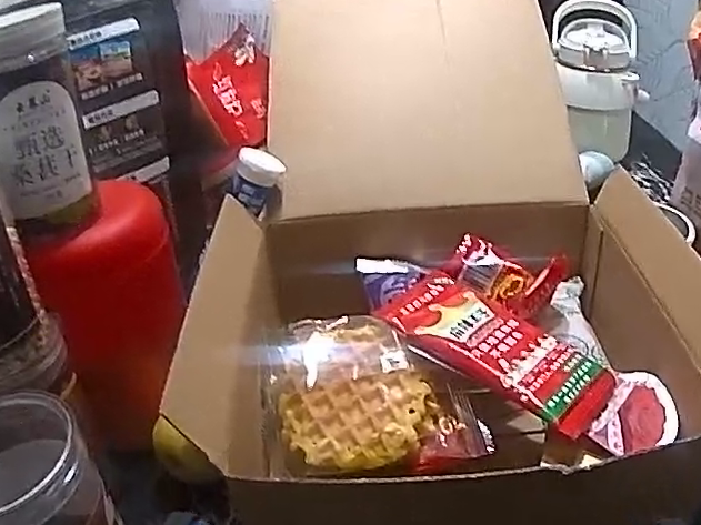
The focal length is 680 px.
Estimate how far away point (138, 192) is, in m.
0.37
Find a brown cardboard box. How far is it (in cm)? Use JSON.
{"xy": [420, 129], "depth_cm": 49.1}
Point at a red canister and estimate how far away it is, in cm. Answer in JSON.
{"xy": [111, 284], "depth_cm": 34.0}
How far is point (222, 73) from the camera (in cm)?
60.3
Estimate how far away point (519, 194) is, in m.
0.48
